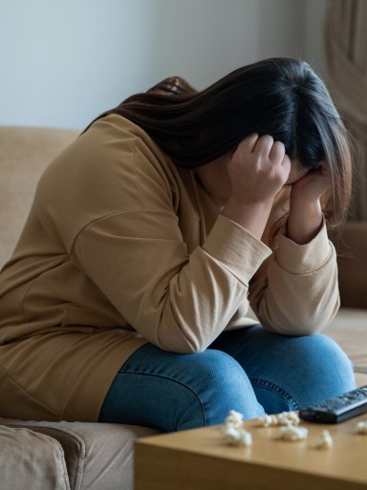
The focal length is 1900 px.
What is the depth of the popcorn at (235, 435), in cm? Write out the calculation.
Endpoints: (222, 433), (252, 440)
Actual size ≈ 3.9 cm
Size in the image = √((252 − 222)² + (440 − 433)²) = 31 px
Distance from the camera = focal length × actual size ÷ size in the image = 1900 × 3.9 ÷ 31 = 239.0 cm
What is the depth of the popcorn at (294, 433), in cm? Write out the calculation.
Endpoints: (278, 432), (308, 434)
Actual size ≈ 3.8 cm
Size in the image = √((308 − 278)² + (434 − 432)²) = 30 px
Distance from the camera = focal length × actual size ÷ size in the image = 1900 × 3.8 ÷ 30 = 240.7 cm
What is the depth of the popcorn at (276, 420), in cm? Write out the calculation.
Endpoints: (256, 422), (300, 419)
Actual size ≈ 5.8 cm
Size in the image = √((300 − 256)² + (422 − 419)²) = 44 px
Distance from the camera = focal length × actual size ÷ size in the image = 1900 × 5.8 ÷ 44 = 250.5 cm
